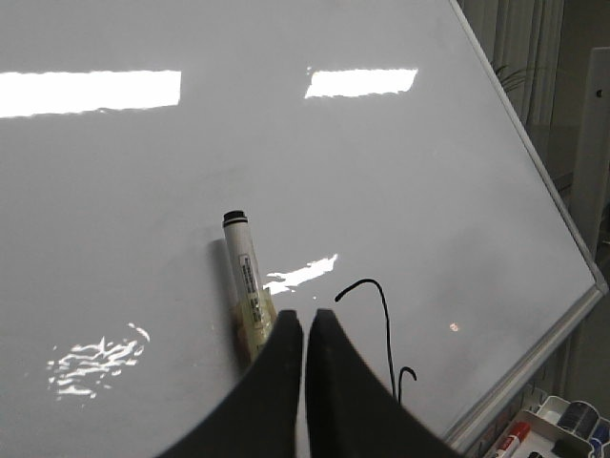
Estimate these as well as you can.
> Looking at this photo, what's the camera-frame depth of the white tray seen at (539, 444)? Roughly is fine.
Looks like 56 cm.
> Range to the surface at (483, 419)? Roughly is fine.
Somewhere near 38 cm.
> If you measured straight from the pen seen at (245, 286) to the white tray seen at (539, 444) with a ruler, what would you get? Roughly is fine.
Roughly 48 cm in a straight line.
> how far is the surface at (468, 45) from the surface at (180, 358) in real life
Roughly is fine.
Straight line: 53 cm.
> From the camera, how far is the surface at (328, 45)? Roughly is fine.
That's 42 cm.
